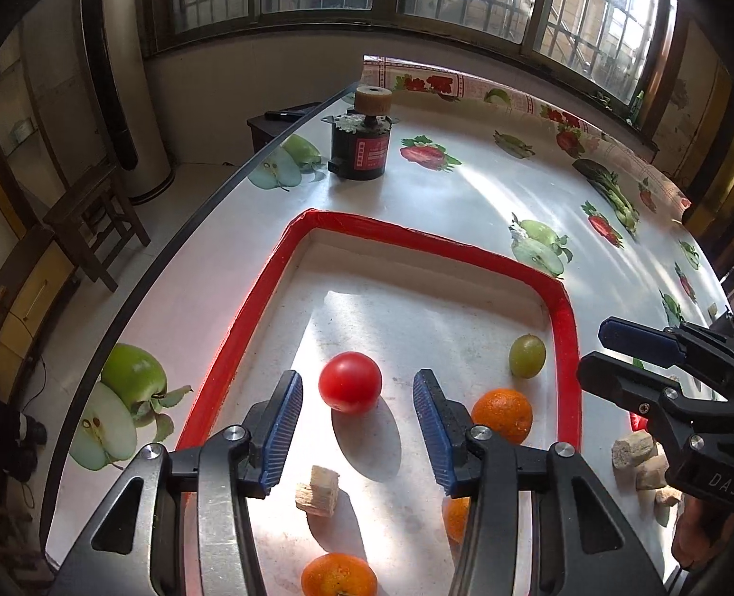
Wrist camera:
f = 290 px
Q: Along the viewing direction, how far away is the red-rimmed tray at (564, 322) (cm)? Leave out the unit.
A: 17.7
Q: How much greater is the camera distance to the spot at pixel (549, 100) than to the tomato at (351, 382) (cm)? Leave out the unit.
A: 70.6
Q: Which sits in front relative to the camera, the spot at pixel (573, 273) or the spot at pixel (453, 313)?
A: spot at pixel (453, 313)
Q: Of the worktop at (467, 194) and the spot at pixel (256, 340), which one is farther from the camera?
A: worktop at (467, 194)
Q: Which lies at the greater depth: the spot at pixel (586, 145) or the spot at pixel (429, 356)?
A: spot at pixel (586, 145)
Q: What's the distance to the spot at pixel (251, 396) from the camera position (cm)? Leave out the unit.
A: 15.1
